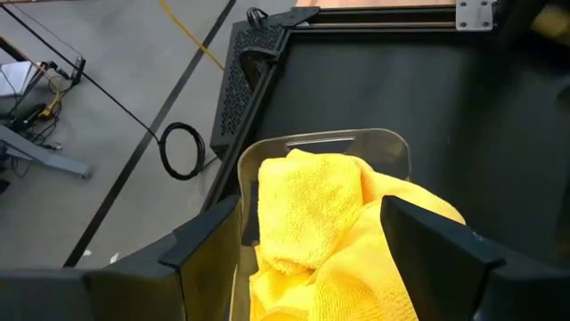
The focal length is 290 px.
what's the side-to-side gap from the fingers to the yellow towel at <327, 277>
1.9 centimeters to the right.

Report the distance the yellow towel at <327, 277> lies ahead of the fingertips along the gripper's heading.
7.3 centimeters.

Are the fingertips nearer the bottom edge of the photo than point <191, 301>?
No.

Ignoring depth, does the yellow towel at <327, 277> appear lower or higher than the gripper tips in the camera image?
Lower.

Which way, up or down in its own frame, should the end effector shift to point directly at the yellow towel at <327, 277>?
Down.

